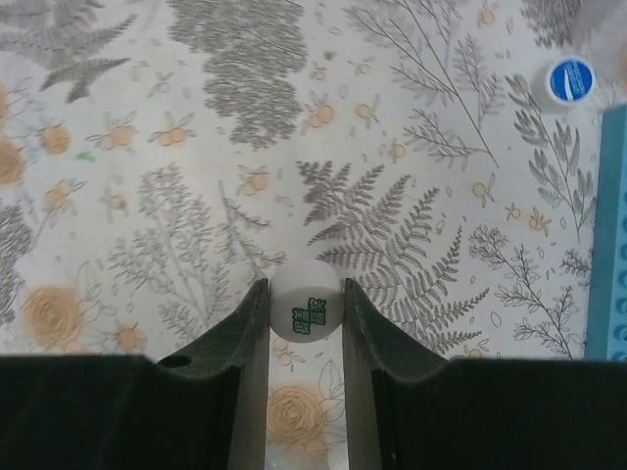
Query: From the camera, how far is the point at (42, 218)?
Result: roughly 251 mm
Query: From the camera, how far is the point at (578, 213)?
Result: roughly 241 mm
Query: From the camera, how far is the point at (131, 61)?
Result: roughly 246 mm
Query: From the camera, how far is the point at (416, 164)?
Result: roughly 243 mm
